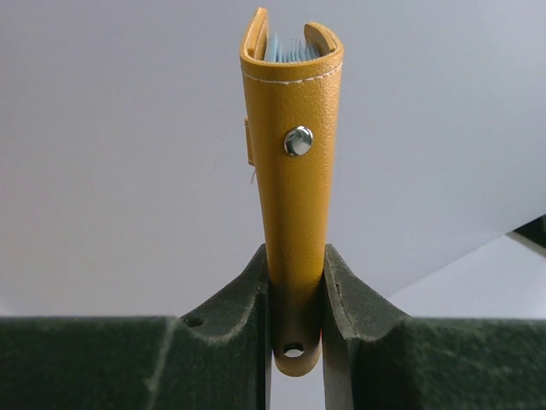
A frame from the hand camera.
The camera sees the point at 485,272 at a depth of 73.6 centimeters.
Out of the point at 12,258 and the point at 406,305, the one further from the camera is the point at 406,305.
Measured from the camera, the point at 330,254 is 12.3 centimeters away.
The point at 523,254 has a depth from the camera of 72.9 centimeters.
